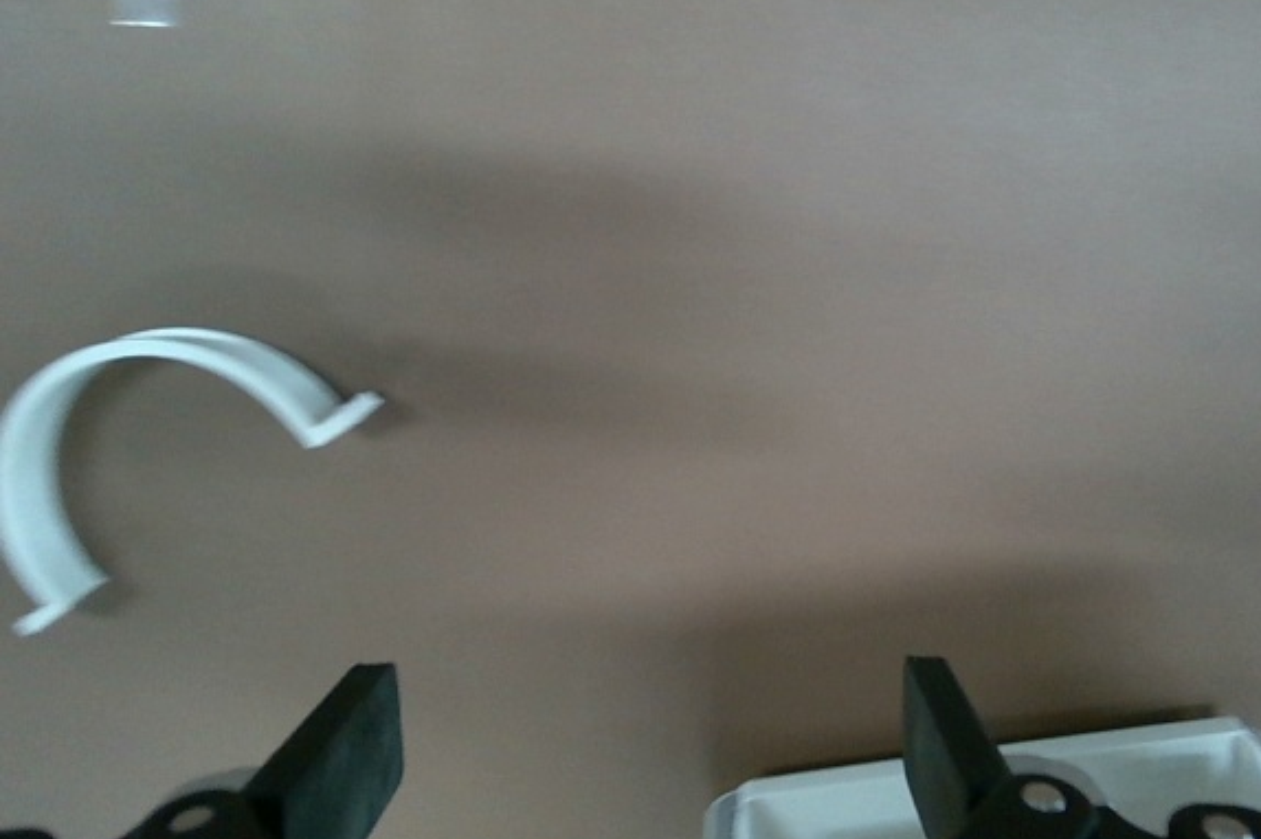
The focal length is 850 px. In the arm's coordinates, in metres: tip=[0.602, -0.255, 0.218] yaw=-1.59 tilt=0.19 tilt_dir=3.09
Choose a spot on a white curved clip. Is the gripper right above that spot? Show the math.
White curved clip: pixel (36, 464)
Spot straight below the gripper: (689, 352)
Offset right in the picture ≈ -0.302 m
Offset up in the picture ≈ -0.046 m
Picture right, in the arm's axes = (cos(yaw), sin(yaw)) = (cos(-1.59), sin(-1.59)) = (-0.019, -1.000)
Picture up, in the arm's axes = (-sin(yaw), cos(yaw)) = (1.000, -0.019)
Move = offset right * picture right + offset up * picture up = -0.302 * (-0.019, -1.000) + (-0.046) * (1.000, -0.019) = (-0.040, 0.303) m
Goal = tip + move = (0.602, -0.255) + (-0.040, 0.303) = (0.562, 0.048) m
Distance to move = sqrt((-0.040)^2 + 0.303^2) = 0.306 m
Lined up (within 0.02 m)? 0.306 >= 0.02, so no
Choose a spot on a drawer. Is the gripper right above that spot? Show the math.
Drawer: pixel (835, 820)
Spot straight below the gripper: (689, 352)
Offset right in the picture ≈ 0.070 m
Offset up in the picture ≈ -0.241 m
Picture right, in the arm's axes = (cos(yaw), sin(yaw)) = (cos(-1.59), sin(-1.59)) = (-0.019, -1.000)
Picture up, in the arm's axes = (-sin(yaw), cos(yaw)) = (1.000, -0.019)
Move = offset right * picture right + offset up * picture up = 0.070 * (-0.019, -1.000) + (-0.241) * (1.000, -0.019) = (-0.242, -0.065) m
Goal = tip + move = (0.602, -0.255) + (-0.242, -0.065) = (0.360, -0.320) m
Distance to move = sqrt((-0.242)^2 + (-0.065)^2) = 0.251 m
Lined up (within 0.02 m)? 0.251 >= 0.02, so no
